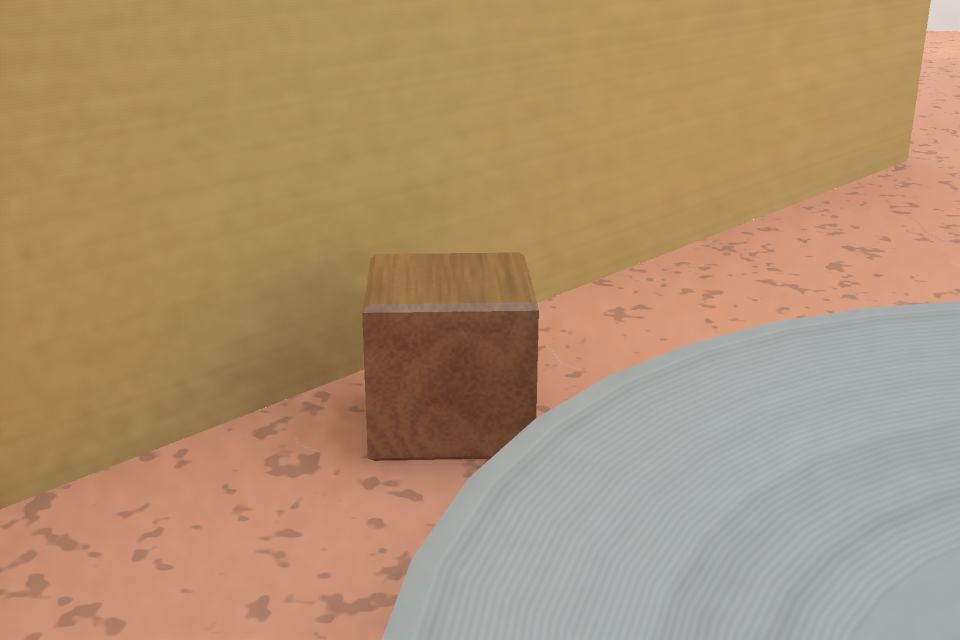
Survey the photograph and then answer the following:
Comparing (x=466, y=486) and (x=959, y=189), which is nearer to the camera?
(x=466, y=486)

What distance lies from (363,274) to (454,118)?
39 millimetres

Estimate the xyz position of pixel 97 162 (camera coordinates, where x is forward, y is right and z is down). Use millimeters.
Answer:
(179, -62, -25)

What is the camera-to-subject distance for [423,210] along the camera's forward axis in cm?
23.6

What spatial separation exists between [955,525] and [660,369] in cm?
5.0

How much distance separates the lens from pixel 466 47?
23.3 cm

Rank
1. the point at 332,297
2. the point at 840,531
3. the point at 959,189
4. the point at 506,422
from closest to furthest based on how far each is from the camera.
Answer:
the point at 840,531, the point at 506,422, the point at 332,297, the point at 959,189

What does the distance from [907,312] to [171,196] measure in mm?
134

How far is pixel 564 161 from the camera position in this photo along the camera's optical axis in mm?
266

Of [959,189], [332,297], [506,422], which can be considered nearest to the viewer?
[506,422]

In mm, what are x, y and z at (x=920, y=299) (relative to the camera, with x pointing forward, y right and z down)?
(276, 109, -5)

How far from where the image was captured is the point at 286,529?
0.18m

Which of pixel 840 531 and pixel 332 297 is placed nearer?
pixel 840 531

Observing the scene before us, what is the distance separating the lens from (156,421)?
0.655 ft

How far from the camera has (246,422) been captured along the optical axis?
21.1cm

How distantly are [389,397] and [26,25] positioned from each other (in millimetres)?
82

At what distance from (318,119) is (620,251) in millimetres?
110

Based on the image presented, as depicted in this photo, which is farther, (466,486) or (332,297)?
(332,297)

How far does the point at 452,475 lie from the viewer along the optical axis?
0.631ft

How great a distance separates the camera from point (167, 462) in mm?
196

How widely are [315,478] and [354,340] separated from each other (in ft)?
0.15

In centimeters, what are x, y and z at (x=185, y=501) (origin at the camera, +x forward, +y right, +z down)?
(18.4, -4.9, 3.0)

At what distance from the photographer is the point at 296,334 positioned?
0.22 meters
